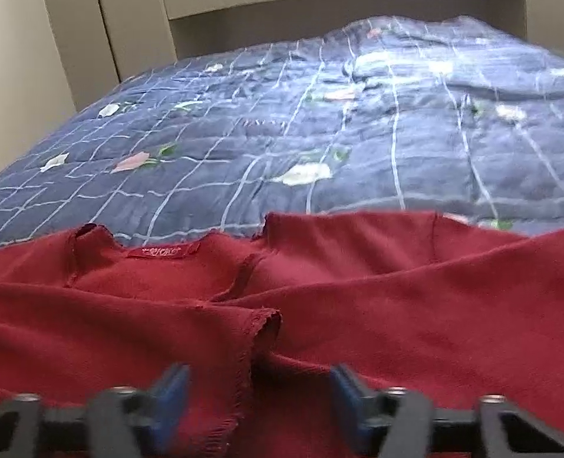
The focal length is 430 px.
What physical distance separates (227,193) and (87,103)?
1707mm

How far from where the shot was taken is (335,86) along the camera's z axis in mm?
648

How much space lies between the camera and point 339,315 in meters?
0.200

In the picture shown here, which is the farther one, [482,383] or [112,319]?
[112,319]

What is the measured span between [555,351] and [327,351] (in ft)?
0.326

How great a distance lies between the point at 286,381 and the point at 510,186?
0.236 m

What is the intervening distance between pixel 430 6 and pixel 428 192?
4.954ft

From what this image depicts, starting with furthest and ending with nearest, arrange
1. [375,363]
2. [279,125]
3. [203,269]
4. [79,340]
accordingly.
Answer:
1. [279,125]
2. [203,269]
3. [79,340]
4. [375,363]

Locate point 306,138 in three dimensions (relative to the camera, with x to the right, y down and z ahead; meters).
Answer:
(0.026, -0.097, 0.469)

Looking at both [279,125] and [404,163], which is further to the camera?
[279,125]

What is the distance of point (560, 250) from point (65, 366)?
0.255 meters

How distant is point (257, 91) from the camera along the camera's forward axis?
2.267ft

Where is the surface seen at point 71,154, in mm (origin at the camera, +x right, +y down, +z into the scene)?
(-300, -111, 575)

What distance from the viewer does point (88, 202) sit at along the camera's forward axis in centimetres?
41.1

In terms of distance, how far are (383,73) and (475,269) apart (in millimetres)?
537

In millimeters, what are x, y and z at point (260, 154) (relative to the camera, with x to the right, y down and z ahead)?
(-22, -76, 446)

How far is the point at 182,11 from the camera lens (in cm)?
154.8

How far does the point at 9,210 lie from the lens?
0.439 m

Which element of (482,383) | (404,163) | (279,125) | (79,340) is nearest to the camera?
(482,383)

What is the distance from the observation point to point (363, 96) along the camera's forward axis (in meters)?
0.561

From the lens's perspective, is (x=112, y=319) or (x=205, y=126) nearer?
(x=112, y=319)

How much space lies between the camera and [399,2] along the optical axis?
1.498m

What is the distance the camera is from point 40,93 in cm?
156.8
